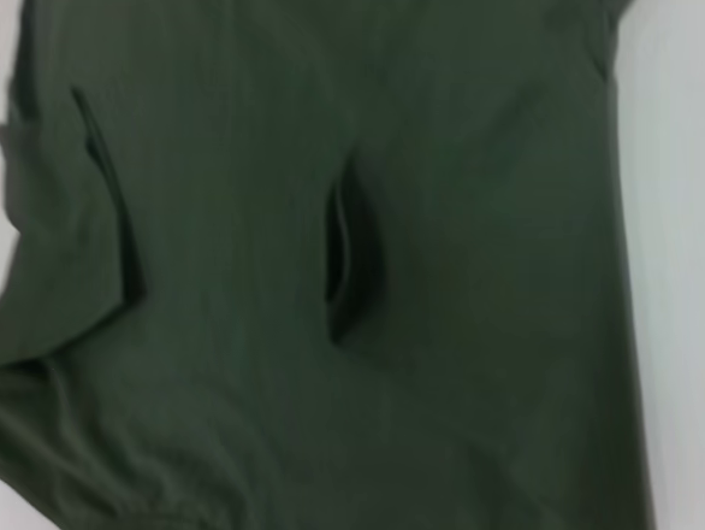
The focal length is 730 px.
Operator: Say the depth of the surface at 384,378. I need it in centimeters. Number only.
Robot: 32.9
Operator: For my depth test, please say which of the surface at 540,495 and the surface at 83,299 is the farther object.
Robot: surface at 83,299
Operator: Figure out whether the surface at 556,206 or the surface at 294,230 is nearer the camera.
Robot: surface at 556,206
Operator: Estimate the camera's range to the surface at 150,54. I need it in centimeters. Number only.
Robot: 48.5
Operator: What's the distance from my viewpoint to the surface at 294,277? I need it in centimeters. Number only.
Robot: 37.4
